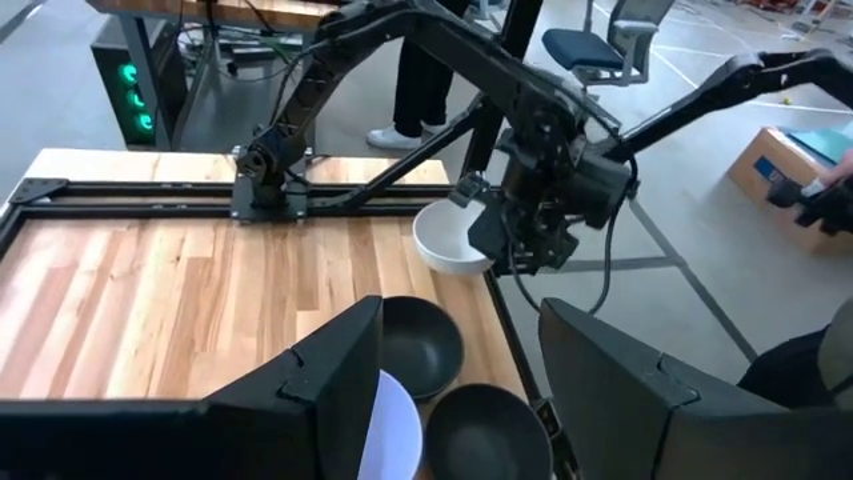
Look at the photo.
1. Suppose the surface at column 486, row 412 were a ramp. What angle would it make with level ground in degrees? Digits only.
51
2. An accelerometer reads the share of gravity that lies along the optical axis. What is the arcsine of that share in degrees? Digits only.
45
